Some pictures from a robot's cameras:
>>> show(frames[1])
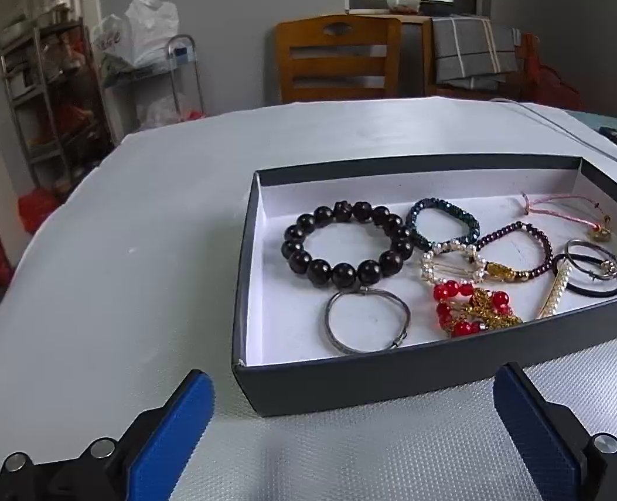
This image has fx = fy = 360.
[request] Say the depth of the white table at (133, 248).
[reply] approx. 27.5 cm
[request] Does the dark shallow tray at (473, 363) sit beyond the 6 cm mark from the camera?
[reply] yes
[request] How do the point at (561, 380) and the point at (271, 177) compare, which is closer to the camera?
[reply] the point at (561, 380)
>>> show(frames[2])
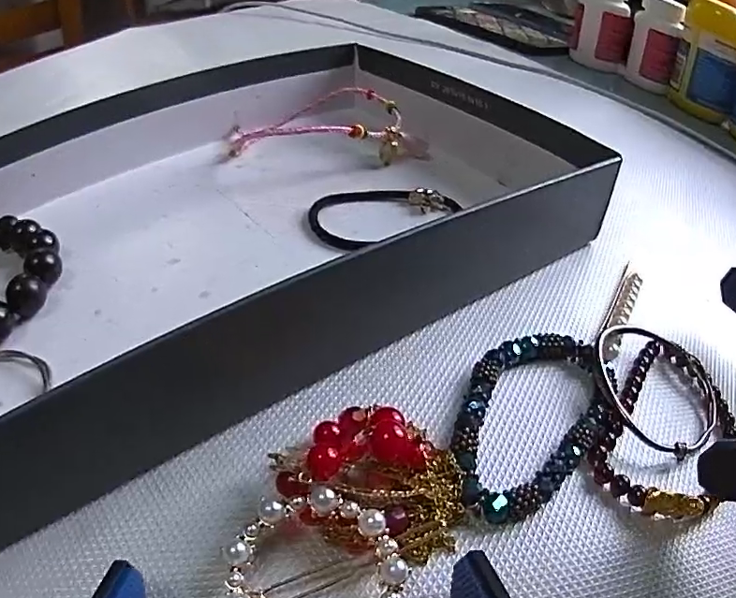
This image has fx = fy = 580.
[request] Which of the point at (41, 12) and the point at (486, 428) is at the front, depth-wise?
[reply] the point at (486, 428)
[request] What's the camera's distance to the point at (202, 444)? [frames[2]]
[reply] approx. 14.3 cm
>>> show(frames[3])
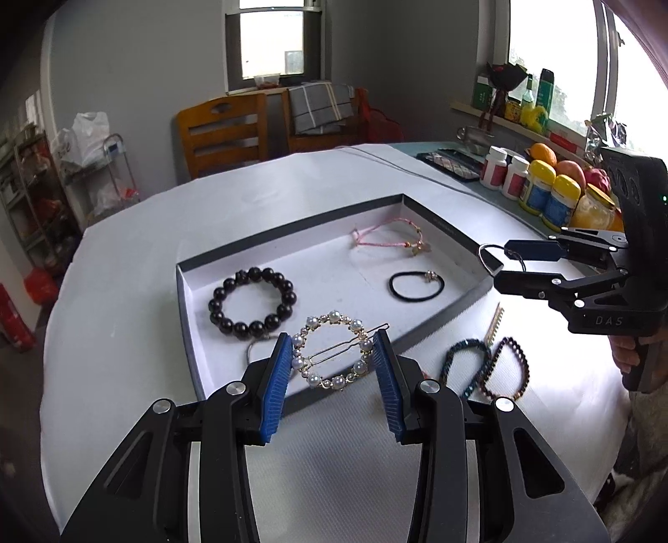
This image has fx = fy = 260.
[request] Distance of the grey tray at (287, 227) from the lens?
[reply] approx. 27.3 cm
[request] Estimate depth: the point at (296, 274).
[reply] approx. 27.1 cm
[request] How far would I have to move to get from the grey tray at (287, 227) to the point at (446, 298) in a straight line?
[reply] approx. 18.5 cm
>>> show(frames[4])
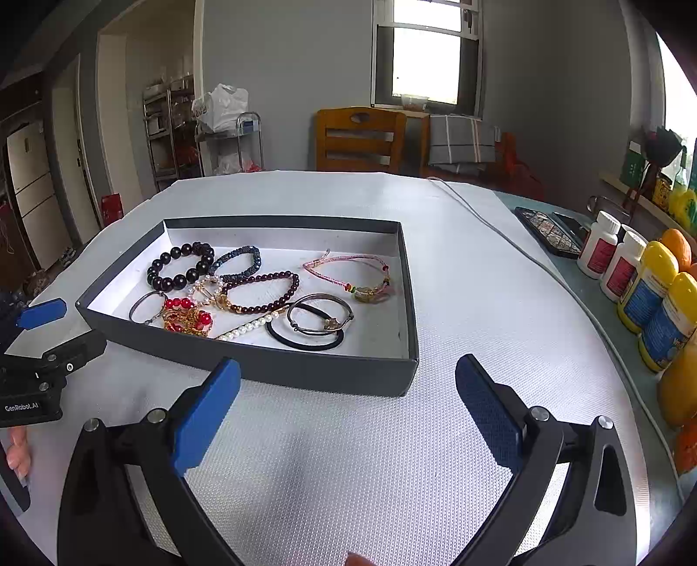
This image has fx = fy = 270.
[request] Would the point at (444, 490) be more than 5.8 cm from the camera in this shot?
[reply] yes
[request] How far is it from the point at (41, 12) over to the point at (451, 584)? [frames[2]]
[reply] approx. 122.7 cm
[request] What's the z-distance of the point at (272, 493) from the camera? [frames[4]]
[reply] approx. 10.8 cm
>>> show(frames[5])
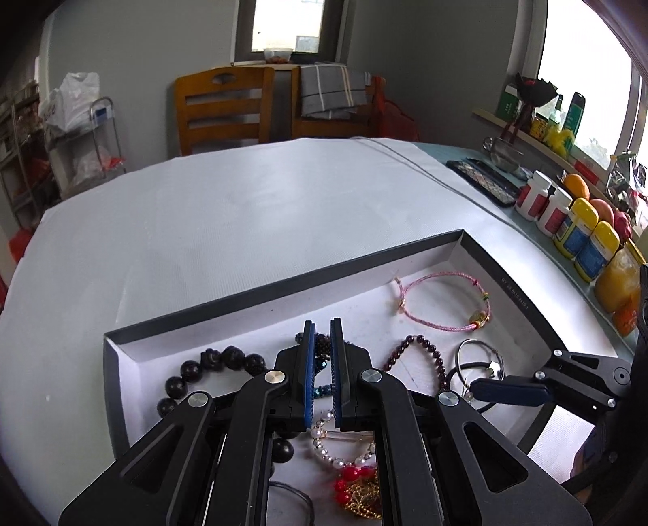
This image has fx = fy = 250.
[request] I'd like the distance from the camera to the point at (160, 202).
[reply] approx. 25.9 cm
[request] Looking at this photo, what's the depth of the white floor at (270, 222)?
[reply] approx. 24.9 cm
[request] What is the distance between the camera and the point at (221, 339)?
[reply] approx. 15.0 cm
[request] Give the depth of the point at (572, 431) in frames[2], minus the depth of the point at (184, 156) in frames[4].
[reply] -177.2 cm
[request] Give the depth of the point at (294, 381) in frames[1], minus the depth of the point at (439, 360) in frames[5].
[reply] -2.2 cm
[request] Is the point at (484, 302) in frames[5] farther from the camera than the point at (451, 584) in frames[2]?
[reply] yes
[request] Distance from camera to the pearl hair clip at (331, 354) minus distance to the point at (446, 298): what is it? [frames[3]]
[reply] approx. -4.5 cm
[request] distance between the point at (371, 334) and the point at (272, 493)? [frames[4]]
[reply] approx. 13.2 cm
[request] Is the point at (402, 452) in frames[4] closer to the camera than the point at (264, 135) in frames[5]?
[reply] yes
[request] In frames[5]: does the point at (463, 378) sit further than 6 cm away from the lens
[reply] yes
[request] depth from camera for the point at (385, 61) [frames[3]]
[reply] approx. 104.4 cm
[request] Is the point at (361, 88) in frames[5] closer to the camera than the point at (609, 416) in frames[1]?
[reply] no
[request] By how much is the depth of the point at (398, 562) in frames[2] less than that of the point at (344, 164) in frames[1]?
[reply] 15.0 cm
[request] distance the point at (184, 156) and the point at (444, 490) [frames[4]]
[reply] approx. 270.4 cm
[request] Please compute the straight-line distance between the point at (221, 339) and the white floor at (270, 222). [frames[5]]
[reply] approx. 13.7 cm
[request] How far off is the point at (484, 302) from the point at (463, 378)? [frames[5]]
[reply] approx. 8.7 cm
